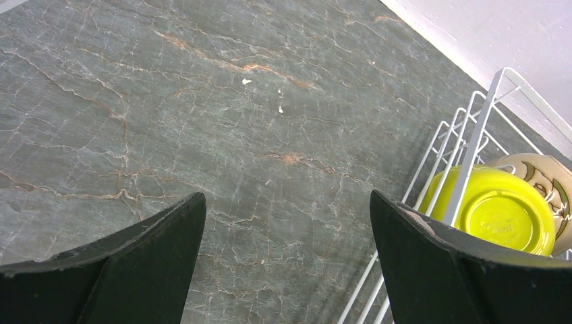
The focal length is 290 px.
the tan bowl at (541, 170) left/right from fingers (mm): right by 251
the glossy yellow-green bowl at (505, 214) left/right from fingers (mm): right by 177
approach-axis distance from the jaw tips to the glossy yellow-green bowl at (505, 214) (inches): 1.4
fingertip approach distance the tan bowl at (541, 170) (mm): 93
